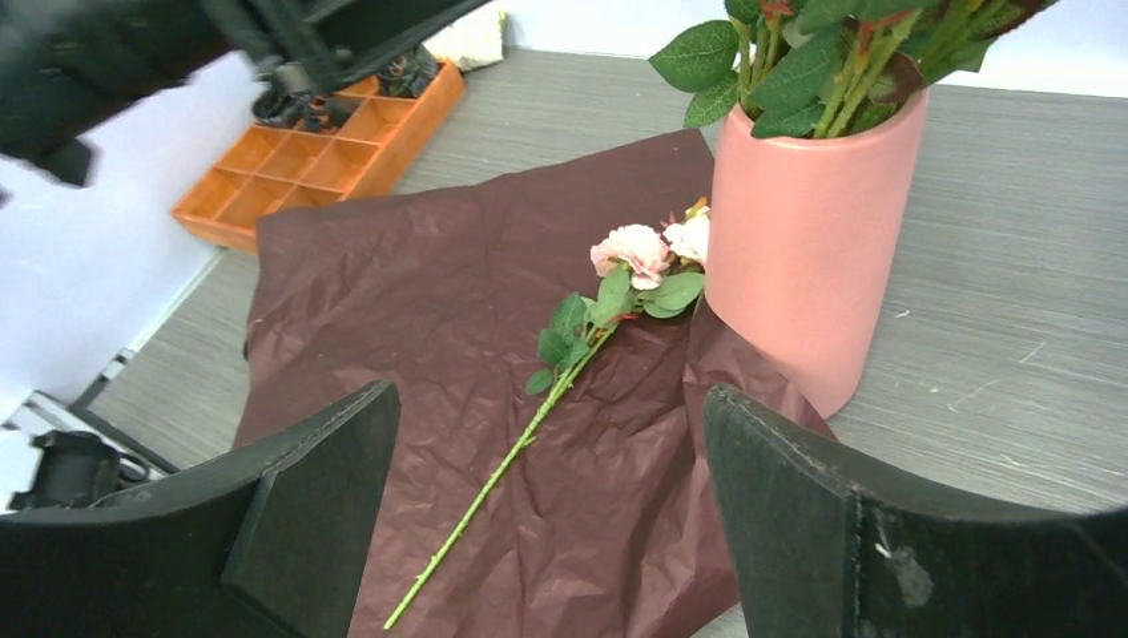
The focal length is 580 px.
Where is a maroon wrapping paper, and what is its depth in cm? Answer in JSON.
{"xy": [413, 285], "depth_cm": 63.0}
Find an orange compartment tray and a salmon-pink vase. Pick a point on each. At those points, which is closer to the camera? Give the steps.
Orange compartment tray: at (287, 169), depth: about 76.8 cm
Salmon-pink vase: at (809, 202), depth: about 26.7 cm
Compare the depths: 26.7 < 76.8
Answer: salmon-pink vase
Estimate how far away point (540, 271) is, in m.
0.601
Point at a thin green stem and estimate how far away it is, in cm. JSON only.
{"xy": [562, 386], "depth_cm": 50.6}
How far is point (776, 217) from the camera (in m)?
0.282
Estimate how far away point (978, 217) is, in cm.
51.6
